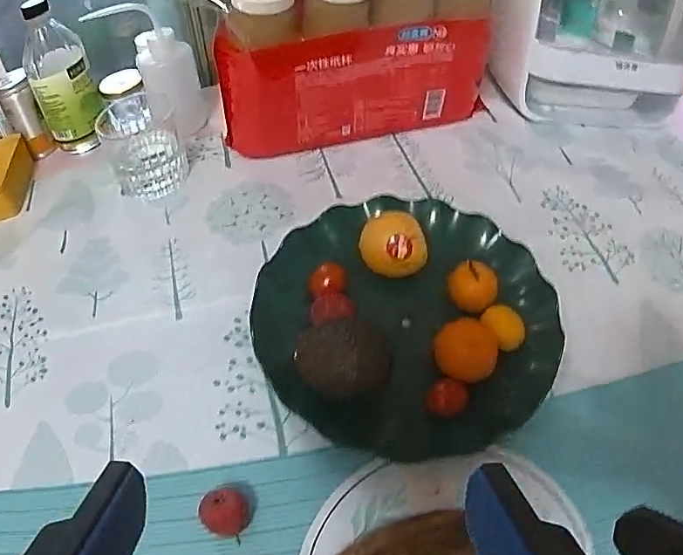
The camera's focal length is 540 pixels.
Prompt: Which one is closer to the lens, pixel column 620, row 539 or pixel column 22, row 348, in this image?
Response: Looking at pixel column 620, row 539 and pixel column 22, row 348, what sits nearer the lens is pixel column 620, row 539.

Prompt: Which is the far one, pixel column 213, row 408 or pixel column 78, row 70?
Response: When pixel column 213, row 408 and pixel column 78, row 70 are compared by camera distance, the farther is pixel column 78, row 70.

Prompt: I'm trying to figure out if pixel column 336, row 205 or pixel column 245, row 504 is closer to the camera. Which?
Response: In the comparison between pixel column 336, row 205 and pixel column 245, row 504, the closer to the camera is pixel column 245, row 504.

Prompt: Depth of pixel column 538, row 439 from the viewer?
Response: Pixel column 538, row 439 sits 14.5 inches from the camera.

Prompt: How far from pixel column 620, row 539 is pixel column 538, row 439?
Response: The actual distance between pixel column 538, row 439 and pixel column 620, row 539 is close to 10.2 inches.

